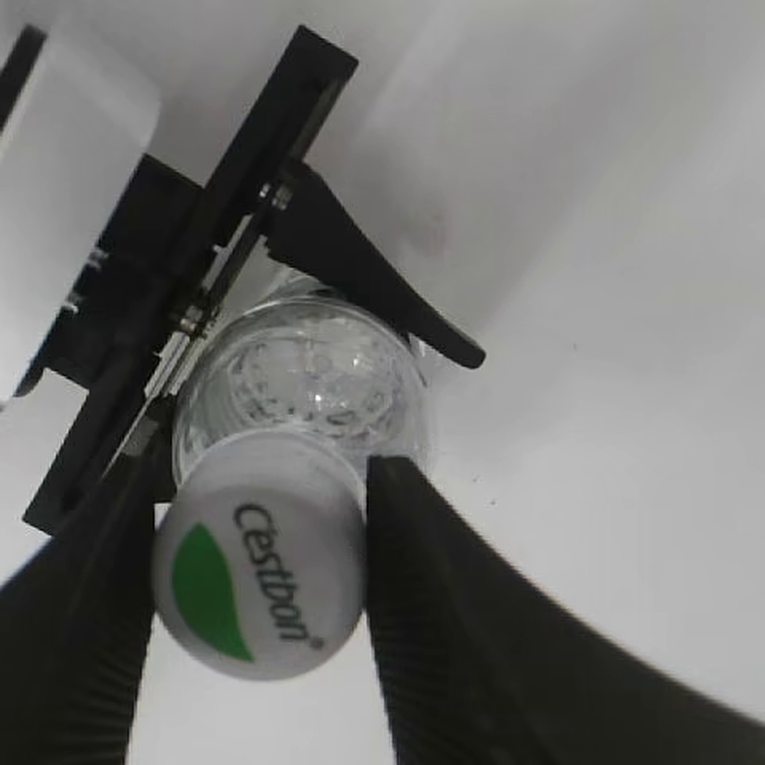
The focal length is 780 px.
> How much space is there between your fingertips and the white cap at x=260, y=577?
47 millimetres
